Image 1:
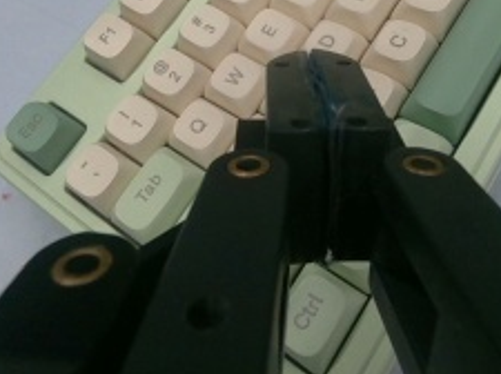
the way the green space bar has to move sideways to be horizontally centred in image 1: left.
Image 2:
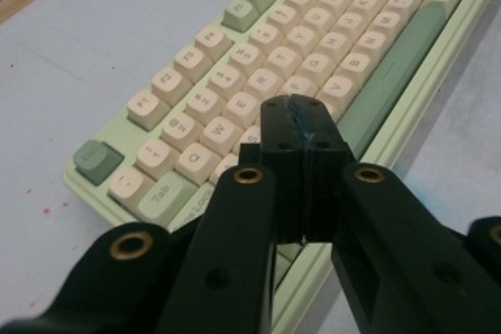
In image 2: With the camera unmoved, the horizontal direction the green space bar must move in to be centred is left.
